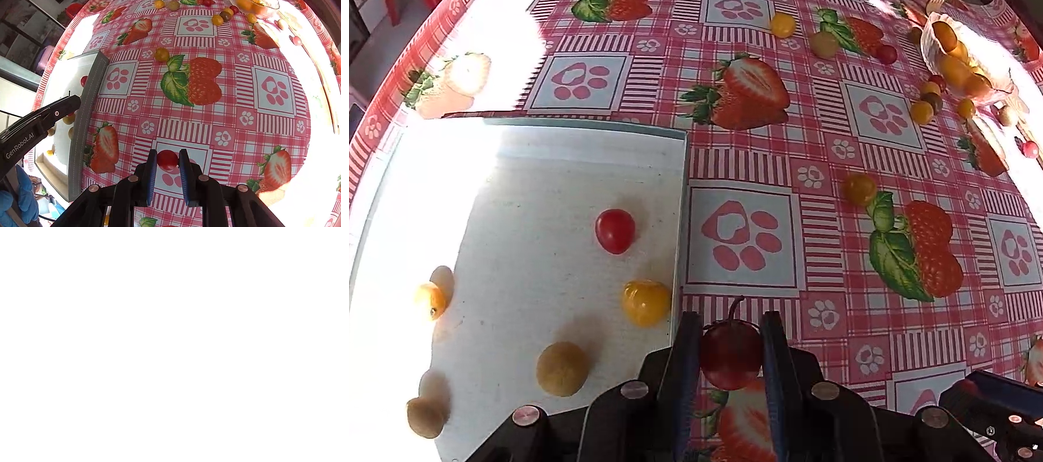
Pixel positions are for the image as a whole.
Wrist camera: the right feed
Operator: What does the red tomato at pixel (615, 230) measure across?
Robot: 2.2 cm
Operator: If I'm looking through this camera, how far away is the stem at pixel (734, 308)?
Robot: 19.2 cm
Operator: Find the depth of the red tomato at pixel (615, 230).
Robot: 18.1 cm
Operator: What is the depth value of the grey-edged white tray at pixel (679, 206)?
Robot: 20.9 cm
